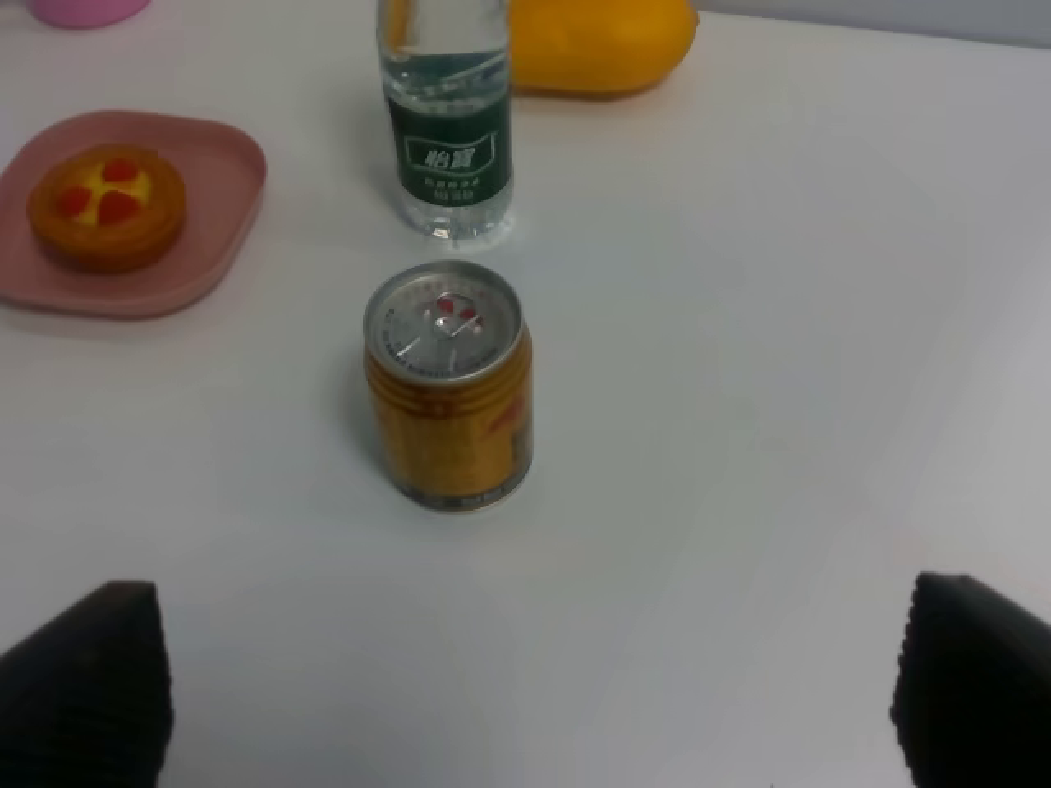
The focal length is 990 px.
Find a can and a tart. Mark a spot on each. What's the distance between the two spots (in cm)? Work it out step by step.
Can: pixel (447, 335), depth ~ 36.7 cm
Tart: pixel (107, 206), depth ~ 47.0 cm
Difference in the image plane ~ 18.0 cm
Depth difference = 47.0 - 36.7 = 10.3 cm
Total distance = sqrt(difference in the image plane**2 + depth difference**2) = sqrt(18.0**2 + 10.3**2) = 20.7 cm
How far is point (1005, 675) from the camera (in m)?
0.100
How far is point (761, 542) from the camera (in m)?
0.408
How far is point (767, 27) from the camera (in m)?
0.634
